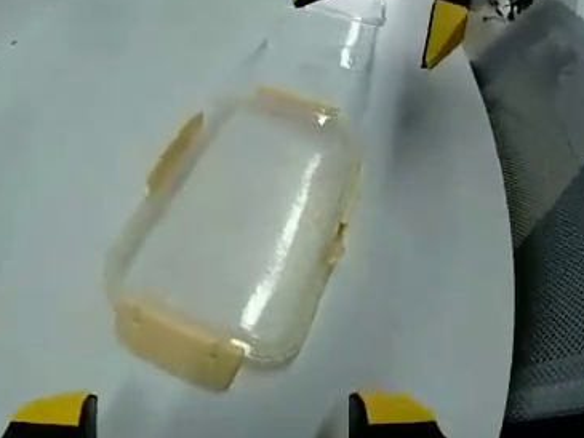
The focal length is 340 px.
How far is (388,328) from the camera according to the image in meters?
0.17

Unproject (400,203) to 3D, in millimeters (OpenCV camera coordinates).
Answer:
(72, -10, 215)

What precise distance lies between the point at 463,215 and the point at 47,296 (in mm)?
269

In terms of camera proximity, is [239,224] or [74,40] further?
[74,40]

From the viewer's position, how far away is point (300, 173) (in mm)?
216

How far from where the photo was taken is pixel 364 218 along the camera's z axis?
20.4 cm

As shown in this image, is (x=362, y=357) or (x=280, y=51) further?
(x=280, y=51)

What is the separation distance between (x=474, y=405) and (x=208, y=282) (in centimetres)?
16.5

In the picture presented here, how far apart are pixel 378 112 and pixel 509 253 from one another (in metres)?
0.15

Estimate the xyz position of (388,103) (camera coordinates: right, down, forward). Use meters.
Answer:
(0.086, -0.101, 0.278)

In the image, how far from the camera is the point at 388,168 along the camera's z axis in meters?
0.23

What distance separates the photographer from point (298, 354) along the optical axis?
155 millimetres

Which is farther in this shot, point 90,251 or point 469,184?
point 469,184

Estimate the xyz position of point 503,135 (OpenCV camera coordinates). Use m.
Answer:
(0.250, -0.099, 0.332)

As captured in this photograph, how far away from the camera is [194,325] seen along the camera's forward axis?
154 millimetres

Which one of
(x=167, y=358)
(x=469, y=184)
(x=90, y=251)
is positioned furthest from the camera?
(x=469, y=184)

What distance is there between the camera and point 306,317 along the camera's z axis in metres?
0.17

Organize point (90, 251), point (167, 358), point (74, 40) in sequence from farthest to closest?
1. point (74, 40)
2. point (90, 251)
3. point (167, 358)

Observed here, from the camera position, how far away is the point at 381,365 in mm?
157

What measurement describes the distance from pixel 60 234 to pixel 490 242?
28.3 centimetres

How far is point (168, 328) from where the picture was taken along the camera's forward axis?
151 mm

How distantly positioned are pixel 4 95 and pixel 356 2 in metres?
0.48

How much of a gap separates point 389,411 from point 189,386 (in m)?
0.09
